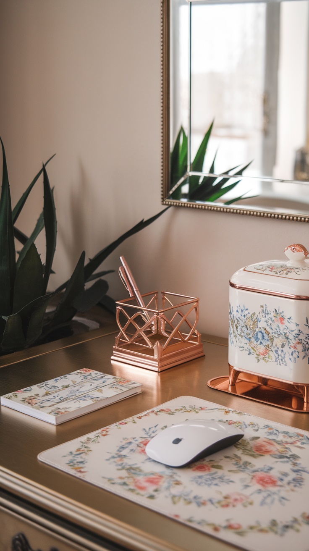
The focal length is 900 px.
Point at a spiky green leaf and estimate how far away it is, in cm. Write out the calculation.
Location: (48, 227)
Edge pixels: (44, 166), (45, 292)
Size in the image = sqrt((45 - 44)^2 + (292 - 166)^2) = 126 px
Real size ≈ 18.3 cm
Depth = focal length * real size / size in the image = 900 * 18.3 / 126 = 130.7 cm
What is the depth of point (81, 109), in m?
1.43
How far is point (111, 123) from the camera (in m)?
1.39
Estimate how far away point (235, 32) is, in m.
1.21
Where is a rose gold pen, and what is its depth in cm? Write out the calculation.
Location: (131, 284)
Edge pixels: (120, 257), (148, 319)
Size in the image = sqrt((148 - 120)^2 + (319 - 257)^2) = 68 px
Real size ≈ 9.3 cm
Depth = focal length * real size / size in the image = 900 * 9.3 / 68 = 123.1 cm
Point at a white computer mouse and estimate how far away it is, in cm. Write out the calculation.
Location: (190, 442)
Edge pixels: (146, 452), (241, 431)
Size in the image = sqrt((241 - 146)^2 + (452 - 431)^2) = 97 px
Real size ≈ 10.0 cm
Depth = focal length * real size / size in the image = 900 * 10.0 / 97 = 92.8 cm
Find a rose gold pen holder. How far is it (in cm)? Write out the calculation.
Location: (157, 330)
Edge pixels: (116, 340), (197, 321)
Size in the image = sqrt((197 - 116)^2 + (340 - 321)^2) = 83 px
Real size ≈ 11.2 cm
Depth = focal length * real size / size in the image = 900 * 11.2 / 83 = 121.4 cm
